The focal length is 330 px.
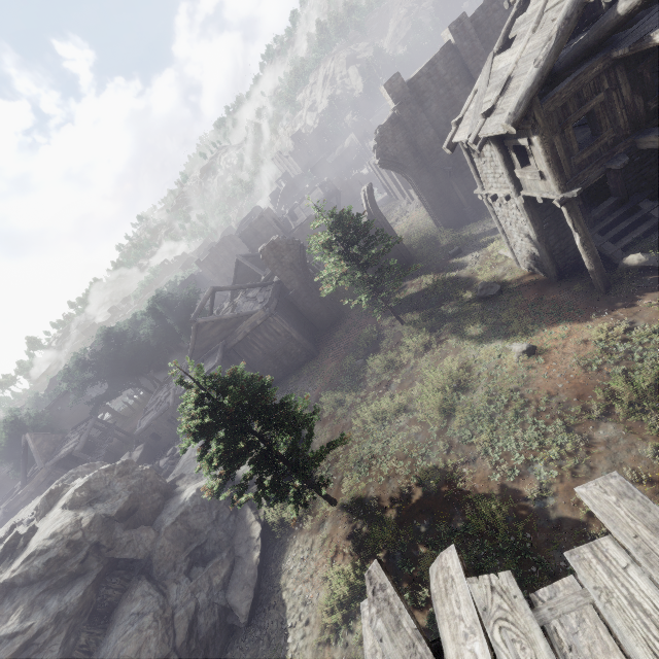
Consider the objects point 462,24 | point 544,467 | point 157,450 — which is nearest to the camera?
point 544,467

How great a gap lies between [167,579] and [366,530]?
8.08 m

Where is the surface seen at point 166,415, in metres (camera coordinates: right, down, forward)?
(-15.33, 8.08, 30.95)

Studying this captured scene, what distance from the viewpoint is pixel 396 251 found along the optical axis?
2709cm

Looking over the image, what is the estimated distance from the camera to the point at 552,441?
32.0ft

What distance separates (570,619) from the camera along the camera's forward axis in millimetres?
2939

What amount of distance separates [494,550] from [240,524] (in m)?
10.4

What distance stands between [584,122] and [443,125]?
12.1 m

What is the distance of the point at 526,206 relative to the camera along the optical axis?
1324cm

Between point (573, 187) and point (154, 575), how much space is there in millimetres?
20719

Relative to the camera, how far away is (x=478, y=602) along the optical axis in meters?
3.42

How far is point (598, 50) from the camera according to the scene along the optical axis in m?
10.7

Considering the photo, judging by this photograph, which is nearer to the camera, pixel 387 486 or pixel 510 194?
pixel 387 486

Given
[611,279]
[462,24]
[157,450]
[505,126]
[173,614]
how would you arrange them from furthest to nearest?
[157,450] → [462,24] → [611,279] → [173,614] → [505,126]

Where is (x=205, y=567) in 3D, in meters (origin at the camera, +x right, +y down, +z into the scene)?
(-4.95, 9.50, 13.13)

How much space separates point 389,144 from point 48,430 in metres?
57.1

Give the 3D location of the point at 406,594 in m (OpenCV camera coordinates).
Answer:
(2.13, 7.35, 9.13)

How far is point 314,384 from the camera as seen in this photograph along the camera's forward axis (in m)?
22.0

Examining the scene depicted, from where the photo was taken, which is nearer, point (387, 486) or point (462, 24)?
point (387, 486)

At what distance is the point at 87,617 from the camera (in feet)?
37.3

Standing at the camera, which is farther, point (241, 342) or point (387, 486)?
point (241, 342)

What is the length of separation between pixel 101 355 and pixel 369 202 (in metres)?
39.8

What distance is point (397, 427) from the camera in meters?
14.2
